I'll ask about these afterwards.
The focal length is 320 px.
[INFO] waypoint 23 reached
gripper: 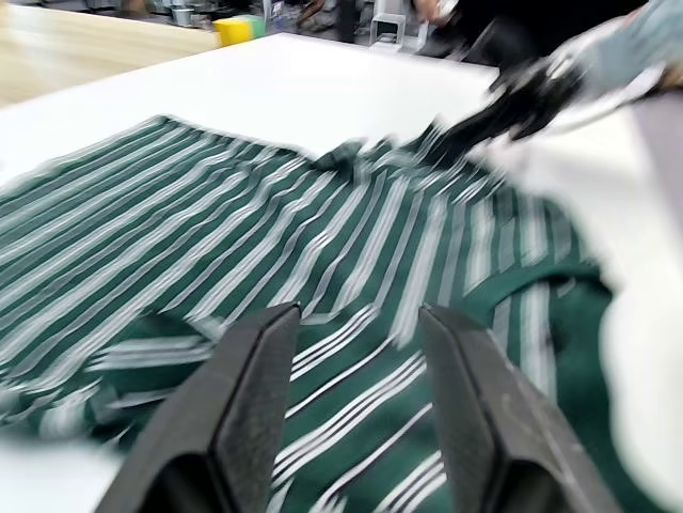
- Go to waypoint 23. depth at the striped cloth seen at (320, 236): 0.246 meters
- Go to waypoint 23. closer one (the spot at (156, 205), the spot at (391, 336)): the spot at (391, 336)
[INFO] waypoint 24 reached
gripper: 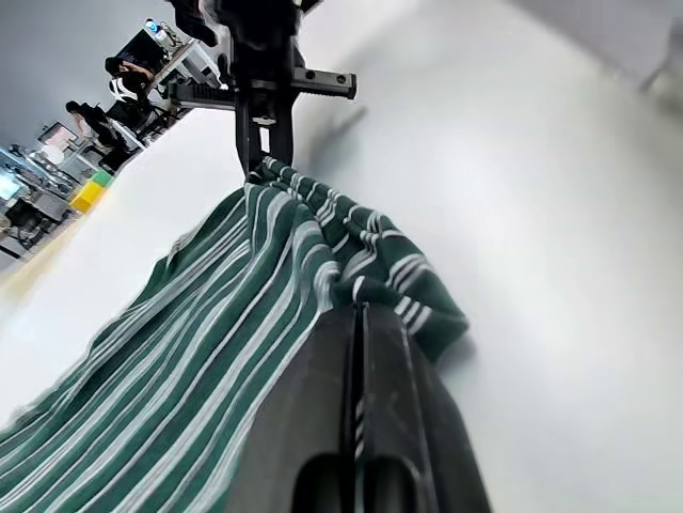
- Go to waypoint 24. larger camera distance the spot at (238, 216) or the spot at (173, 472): the spot at (238, 216)
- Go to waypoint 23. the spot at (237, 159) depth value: 0.326 meters
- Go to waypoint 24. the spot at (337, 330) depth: 0.074 meters
